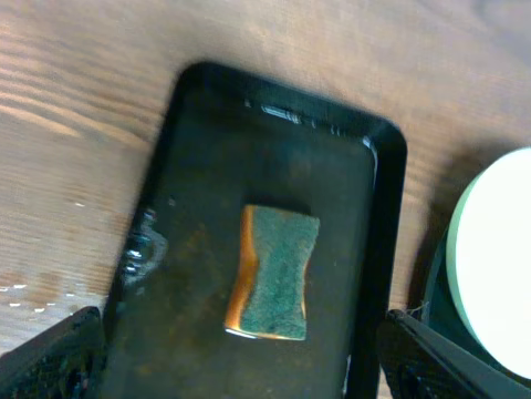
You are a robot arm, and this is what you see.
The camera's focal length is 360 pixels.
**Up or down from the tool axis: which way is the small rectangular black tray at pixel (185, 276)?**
Down.

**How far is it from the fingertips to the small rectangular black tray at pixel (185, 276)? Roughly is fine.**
7 inches.

